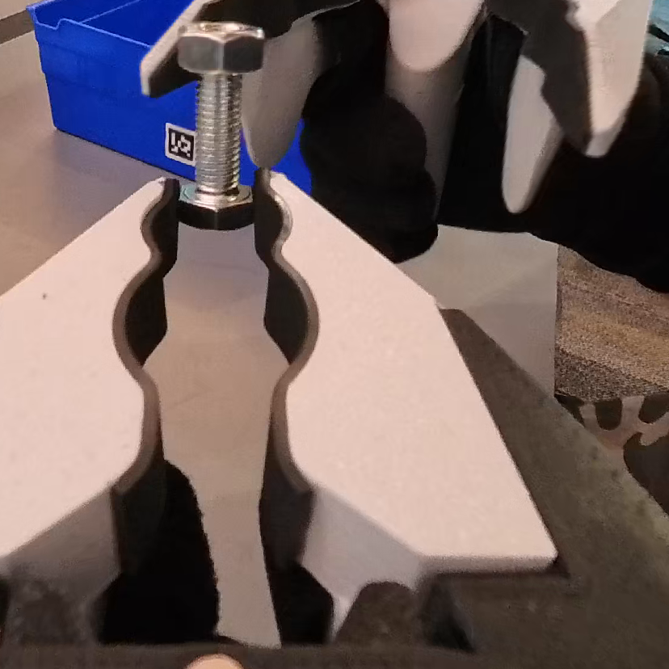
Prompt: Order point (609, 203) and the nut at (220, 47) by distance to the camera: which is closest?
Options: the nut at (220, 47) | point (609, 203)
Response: the nut at (220, 47)

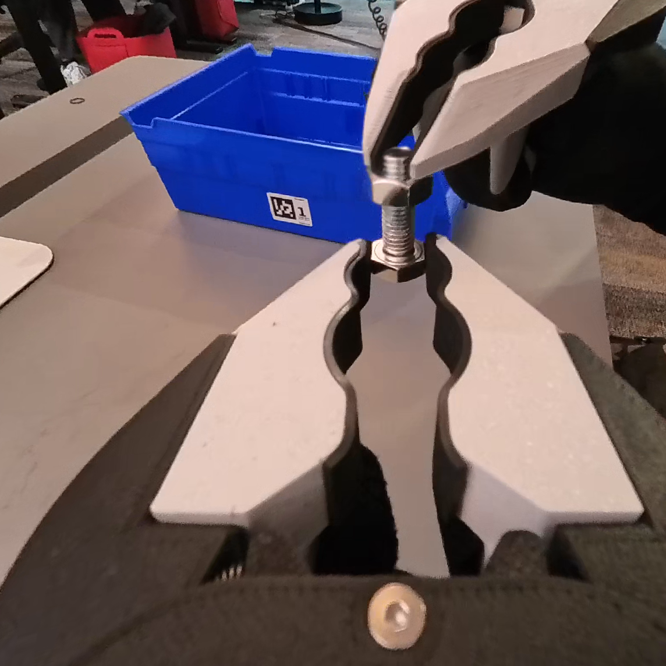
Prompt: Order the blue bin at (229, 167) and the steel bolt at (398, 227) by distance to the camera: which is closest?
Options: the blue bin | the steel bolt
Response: the steel bolt

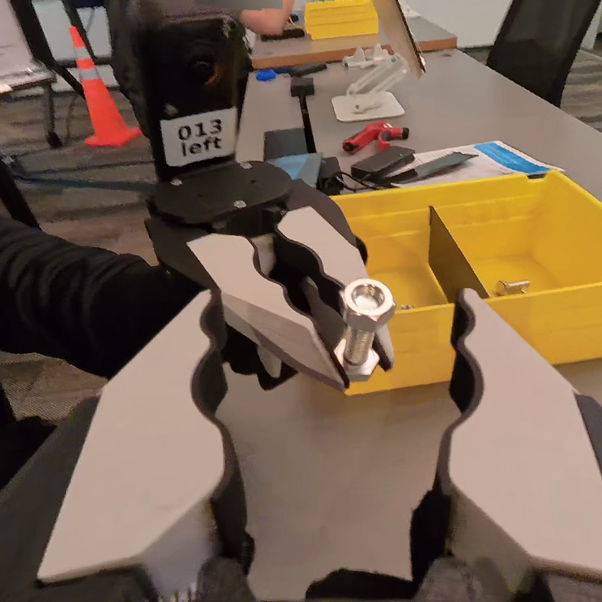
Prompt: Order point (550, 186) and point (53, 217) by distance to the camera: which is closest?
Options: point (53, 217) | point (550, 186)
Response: point (550, 186)

